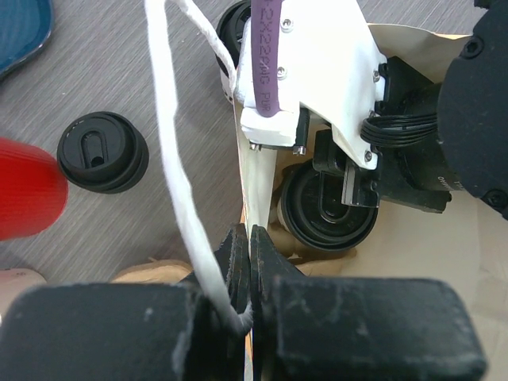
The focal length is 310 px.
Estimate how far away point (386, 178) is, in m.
0.15
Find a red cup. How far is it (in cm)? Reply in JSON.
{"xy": [34, 188], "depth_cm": 28.9}
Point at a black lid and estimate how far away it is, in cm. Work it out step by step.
Location: (103, 152)
Opposite edges: (89, 190), (119, 115)
Span in pixels = √((119 − 89)² + (190 − 115)²) = 81 px
Physical span ≈ 8.8 cm
Distance = focal length × physical span ÷ span in pixels = 310 × 8.8 ÷ 81 = 33.7 cm
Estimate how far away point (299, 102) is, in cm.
11.3
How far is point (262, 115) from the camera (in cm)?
11.2
